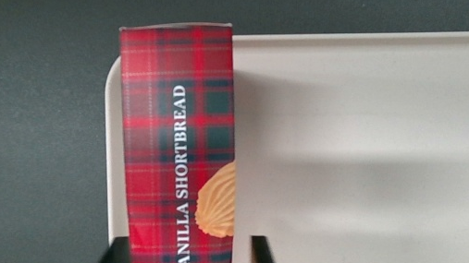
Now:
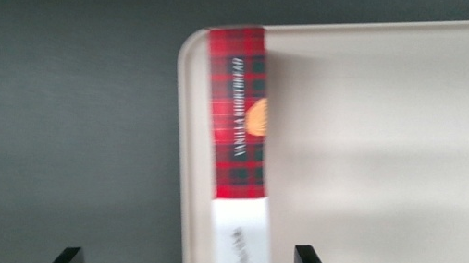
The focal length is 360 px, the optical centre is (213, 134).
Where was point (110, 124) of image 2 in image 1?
out of view
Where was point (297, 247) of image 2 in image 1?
on the gripper
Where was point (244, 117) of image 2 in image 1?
[194, 201]
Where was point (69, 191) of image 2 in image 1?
out of view
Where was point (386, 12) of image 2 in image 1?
[406, 16]
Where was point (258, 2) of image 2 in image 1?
[222, 1]
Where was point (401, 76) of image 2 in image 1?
[432, 108]
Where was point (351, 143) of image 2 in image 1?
[364, 208]
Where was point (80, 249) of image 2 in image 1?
on the gripper
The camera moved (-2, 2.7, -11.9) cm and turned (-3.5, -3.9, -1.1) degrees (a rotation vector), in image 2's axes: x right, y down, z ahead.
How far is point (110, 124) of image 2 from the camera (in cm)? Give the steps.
Match in image 1: out of view, so can't triangulate
Depth ≈ 36.3 cm
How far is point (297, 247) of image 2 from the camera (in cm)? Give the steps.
Match in image 1: it moves with the camera, so can't triangulate
Depth ≈ 14.3 cm
